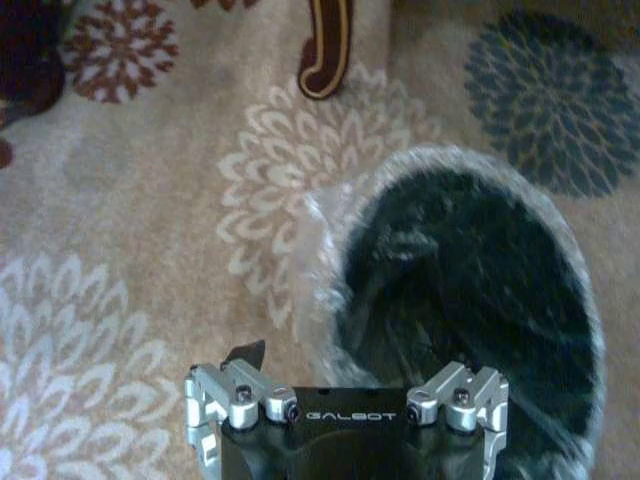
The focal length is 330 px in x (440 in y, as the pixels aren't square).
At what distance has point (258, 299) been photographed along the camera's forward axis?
52.7cm

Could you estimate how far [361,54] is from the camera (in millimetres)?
693

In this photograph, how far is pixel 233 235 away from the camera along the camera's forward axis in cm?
55.6

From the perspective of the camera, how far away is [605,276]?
571 millimetres

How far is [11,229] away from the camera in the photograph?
54.0 cm

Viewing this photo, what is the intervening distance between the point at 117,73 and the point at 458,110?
2.255ft

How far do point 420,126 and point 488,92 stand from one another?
172 millimetres

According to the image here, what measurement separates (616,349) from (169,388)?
0.716m

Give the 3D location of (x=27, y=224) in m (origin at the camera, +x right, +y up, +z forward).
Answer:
(-0.498, 0.024, 0.543)

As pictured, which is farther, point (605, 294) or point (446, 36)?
point (446, 36)

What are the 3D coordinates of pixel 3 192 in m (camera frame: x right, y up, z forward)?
(-0.552, 0.066, 0.558)

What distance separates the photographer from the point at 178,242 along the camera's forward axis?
54.8cm

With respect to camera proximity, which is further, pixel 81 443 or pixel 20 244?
pixel 20 244

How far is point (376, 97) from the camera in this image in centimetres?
66.0

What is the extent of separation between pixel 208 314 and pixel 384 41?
55.4 centimetres

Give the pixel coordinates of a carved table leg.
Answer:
[325,51]

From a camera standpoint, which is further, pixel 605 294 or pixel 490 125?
pixel 490 125

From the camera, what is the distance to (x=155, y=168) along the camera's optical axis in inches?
23.03

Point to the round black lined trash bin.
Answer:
[460,290]
